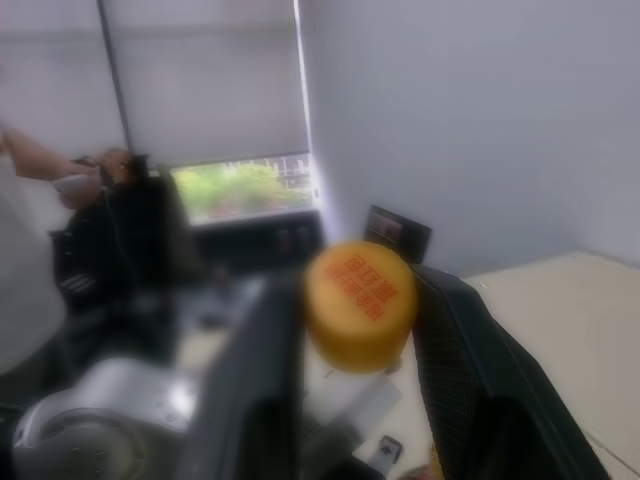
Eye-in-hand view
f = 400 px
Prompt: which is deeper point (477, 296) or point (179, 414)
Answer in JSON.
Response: {"result": "point (179, 414)"}

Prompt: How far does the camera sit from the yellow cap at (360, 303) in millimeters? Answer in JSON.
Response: {"result_mm": 89}

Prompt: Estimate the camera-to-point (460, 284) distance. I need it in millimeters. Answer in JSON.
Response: {"result_mm": 84}

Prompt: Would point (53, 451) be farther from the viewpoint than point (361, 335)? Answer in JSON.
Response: {"result": true}

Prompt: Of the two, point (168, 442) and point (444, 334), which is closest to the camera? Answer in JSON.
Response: {"result": "point (444, 334)"}

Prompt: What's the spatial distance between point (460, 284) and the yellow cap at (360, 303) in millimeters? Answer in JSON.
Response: {"result_mm": 22}

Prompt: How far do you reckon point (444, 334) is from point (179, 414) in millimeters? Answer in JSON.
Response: {"result_mm": 177}

